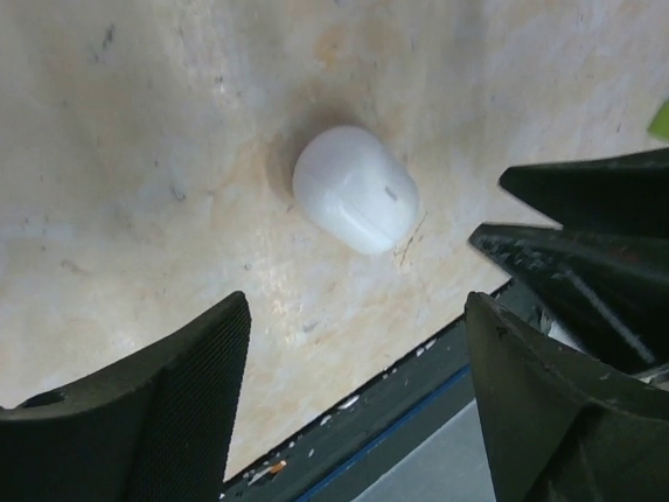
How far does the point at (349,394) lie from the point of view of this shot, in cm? 30.9 cm
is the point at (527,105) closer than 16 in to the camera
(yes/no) yes
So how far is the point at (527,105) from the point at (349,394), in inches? 7.7 in
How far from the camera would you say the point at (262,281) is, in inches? 8.4 in
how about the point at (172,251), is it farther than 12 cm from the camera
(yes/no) yes
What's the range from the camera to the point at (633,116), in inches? 13.7 in
